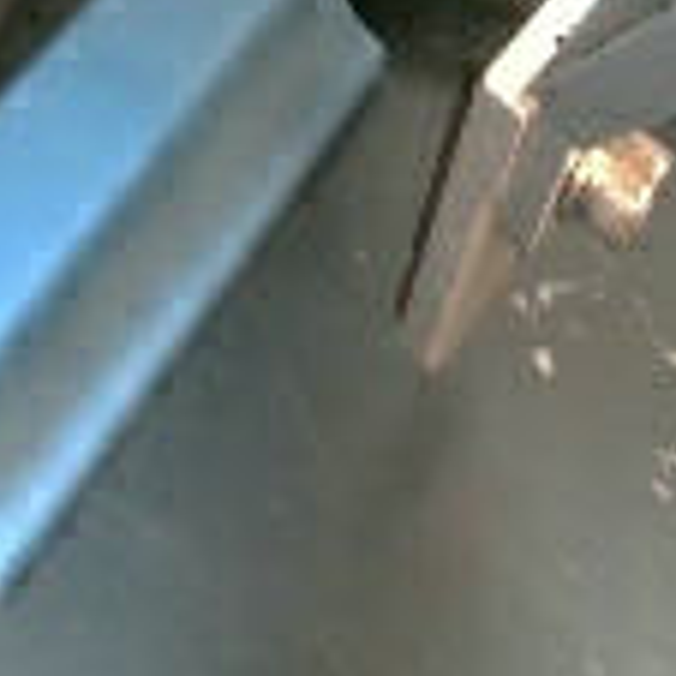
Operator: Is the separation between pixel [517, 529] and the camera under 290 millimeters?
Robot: yes
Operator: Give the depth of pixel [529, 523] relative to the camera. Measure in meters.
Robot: Its depth is about 0.141 meters.
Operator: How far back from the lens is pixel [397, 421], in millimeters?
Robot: Roughly 147 millimeters from the viewpoint.
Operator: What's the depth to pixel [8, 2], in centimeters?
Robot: Roughly 17.2 centimeters.
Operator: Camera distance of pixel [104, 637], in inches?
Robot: 5.1 inches or so.
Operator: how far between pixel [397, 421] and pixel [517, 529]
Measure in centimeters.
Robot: Close to 2.0 centimeters.
